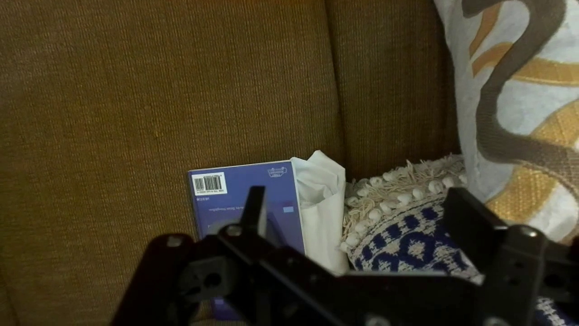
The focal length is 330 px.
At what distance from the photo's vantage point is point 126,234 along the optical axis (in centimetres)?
49.4

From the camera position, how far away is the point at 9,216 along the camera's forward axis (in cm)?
49.7

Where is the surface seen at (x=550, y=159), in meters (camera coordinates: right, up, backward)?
(0.141, 0.003, -0.181)

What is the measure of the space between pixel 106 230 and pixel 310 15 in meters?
0.428

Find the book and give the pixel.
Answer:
(244,181)

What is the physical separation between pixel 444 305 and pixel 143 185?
1.544 ft

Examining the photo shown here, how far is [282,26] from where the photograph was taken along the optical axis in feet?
1.472

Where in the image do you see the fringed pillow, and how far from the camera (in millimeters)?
(407, 235), 367 millimeters

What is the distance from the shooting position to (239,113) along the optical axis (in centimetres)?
46.3

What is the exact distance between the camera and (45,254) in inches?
19.88

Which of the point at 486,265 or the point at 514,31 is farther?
the point at 514,31

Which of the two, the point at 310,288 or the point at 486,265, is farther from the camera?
the point at 486,265

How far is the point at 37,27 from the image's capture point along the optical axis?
44.7 cm

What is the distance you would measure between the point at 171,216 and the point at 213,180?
9.0 centimetres

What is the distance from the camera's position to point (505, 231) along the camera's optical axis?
0.121 meters

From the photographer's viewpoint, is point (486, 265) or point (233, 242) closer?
point (233, 242)

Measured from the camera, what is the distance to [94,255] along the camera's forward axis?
1.645 ft

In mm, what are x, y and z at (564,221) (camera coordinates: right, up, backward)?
(140, -29, -170)

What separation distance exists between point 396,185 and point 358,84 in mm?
157
